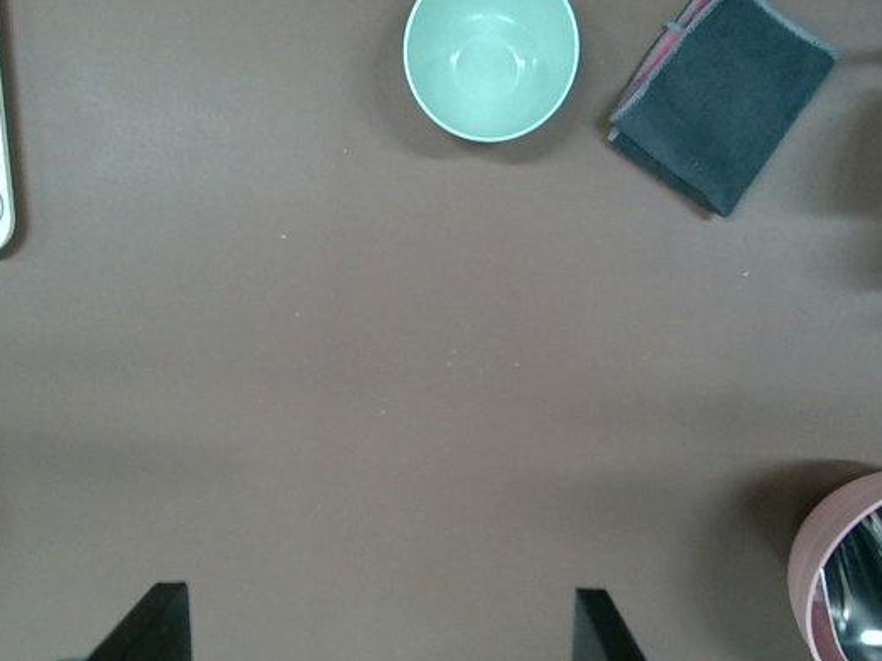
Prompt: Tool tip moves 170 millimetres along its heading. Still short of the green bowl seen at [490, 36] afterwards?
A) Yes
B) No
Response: A

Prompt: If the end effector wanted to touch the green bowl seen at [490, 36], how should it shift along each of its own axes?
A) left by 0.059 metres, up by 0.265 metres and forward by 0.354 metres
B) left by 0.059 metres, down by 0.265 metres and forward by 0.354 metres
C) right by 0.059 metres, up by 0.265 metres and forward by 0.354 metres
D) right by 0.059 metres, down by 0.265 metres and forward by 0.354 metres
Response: C

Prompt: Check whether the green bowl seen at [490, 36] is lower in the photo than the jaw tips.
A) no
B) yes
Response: A

